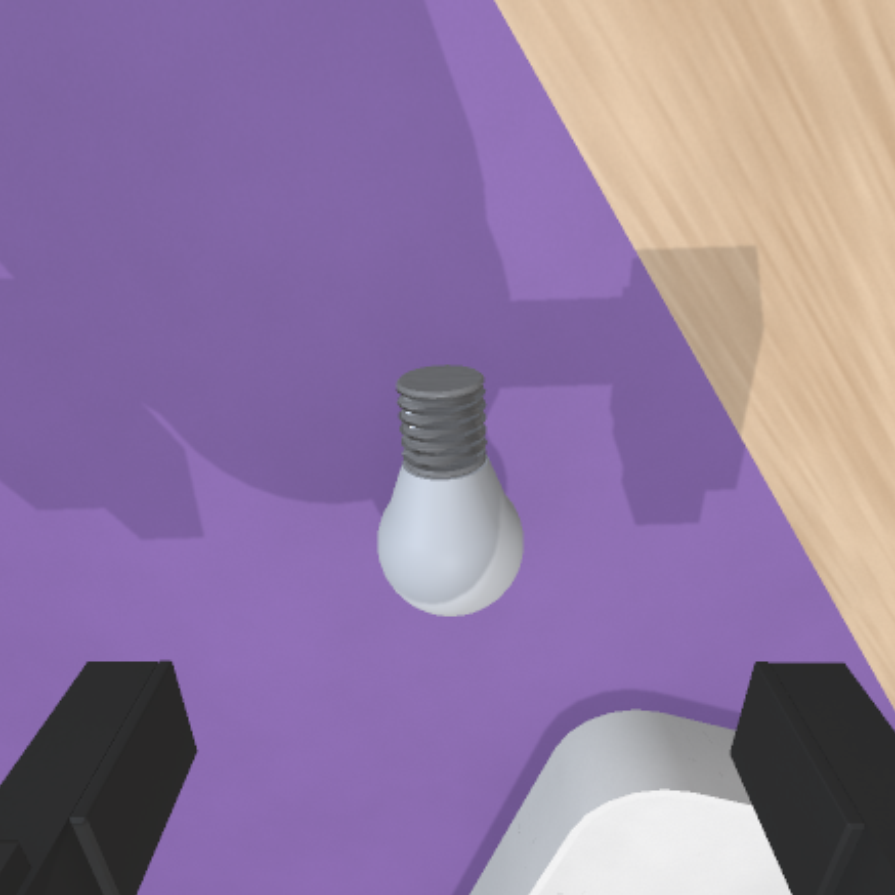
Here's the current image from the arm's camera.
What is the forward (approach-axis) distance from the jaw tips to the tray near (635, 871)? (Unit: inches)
Approximately 2 inches.
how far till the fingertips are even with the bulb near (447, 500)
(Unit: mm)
23 millimeters along the approach axis.
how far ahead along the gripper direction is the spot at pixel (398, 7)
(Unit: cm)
The spot at pixel (398, 7) is 5 centimeters ahead.
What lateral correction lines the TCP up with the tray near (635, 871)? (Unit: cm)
6 centimeters right or so.
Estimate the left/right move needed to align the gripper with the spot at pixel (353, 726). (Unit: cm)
Around 3 centimeters left.
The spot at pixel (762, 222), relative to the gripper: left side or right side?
Confirmed: right.
